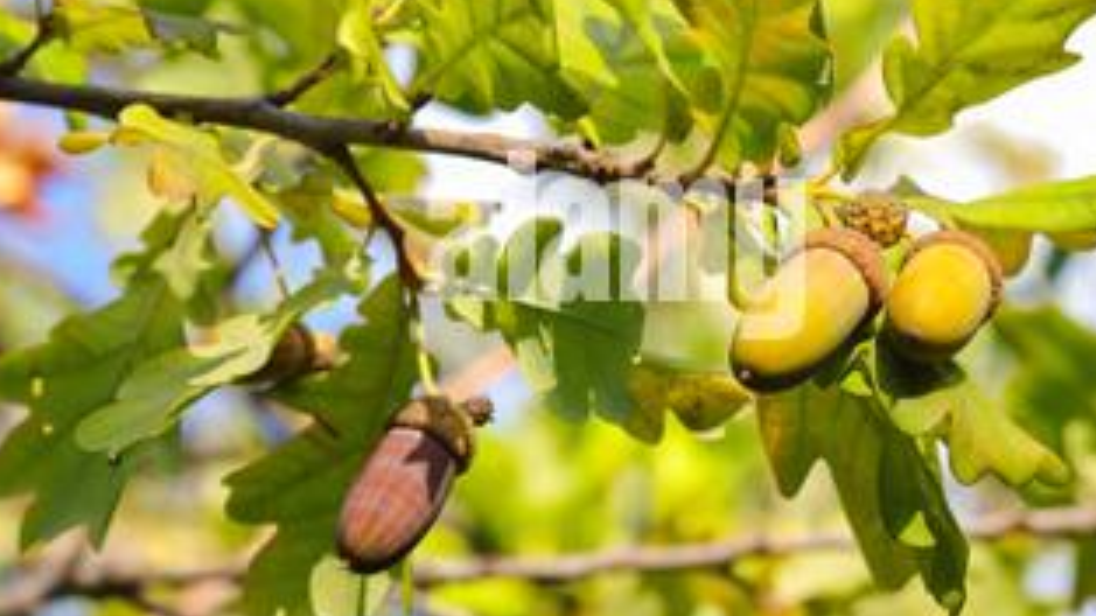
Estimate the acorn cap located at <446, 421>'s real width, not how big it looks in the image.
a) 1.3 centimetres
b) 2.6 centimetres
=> a)
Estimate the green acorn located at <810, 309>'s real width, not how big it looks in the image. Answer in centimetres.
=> 1.3 centimetres
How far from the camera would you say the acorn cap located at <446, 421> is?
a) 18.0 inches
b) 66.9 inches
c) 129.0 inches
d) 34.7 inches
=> a)
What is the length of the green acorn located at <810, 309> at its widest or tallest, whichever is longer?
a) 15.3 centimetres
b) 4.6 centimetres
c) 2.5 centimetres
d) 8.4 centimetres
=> c)
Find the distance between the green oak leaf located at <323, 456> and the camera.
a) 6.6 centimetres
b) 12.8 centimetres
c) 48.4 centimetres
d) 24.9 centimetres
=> c)
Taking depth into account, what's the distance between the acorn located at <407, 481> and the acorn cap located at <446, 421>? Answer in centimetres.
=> 1.8 centimetres
